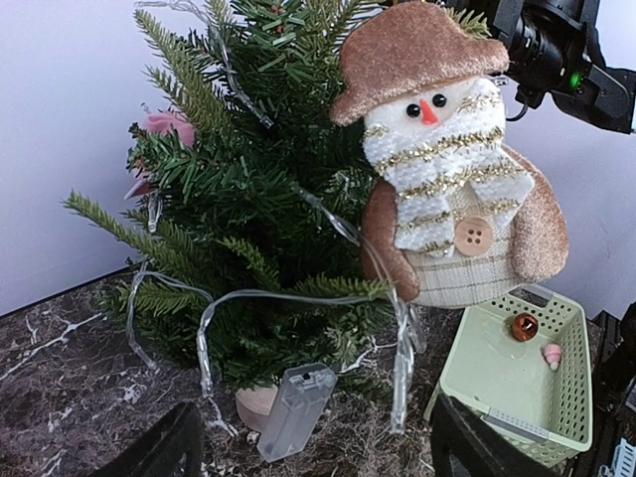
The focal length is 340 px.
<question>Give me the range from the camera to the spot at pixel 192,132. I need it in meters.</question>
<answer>0.163</answer>
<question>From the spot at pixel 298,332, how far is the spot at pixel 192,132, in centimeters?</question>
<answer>12.2</answer>
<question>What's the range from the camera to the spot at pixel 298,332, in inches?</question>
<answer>7.3</answer>
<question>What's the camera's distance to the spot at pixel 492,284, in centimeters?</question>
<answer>11.9</answer>
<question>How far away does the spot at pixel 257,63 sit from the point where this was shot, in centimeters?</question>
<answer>14.6</answer>
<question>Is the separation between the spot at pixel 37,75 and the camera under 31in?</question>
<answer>yep</answer>
